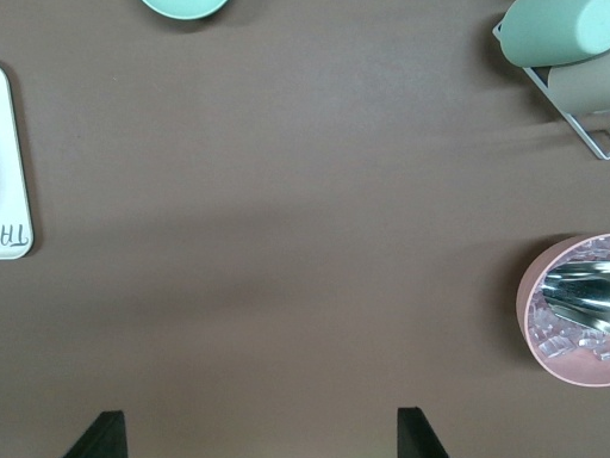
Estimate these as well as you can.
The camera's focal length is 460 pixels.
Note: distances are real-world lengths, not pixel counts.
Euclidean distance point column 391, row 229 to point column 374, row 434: 12.5 inches
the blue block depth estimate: blue block not found
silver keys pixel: no silver keys visible
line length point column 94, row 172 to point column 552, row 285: 24.6 inches
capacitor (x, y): can't see any capacitor
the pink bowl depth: 23.6 inches
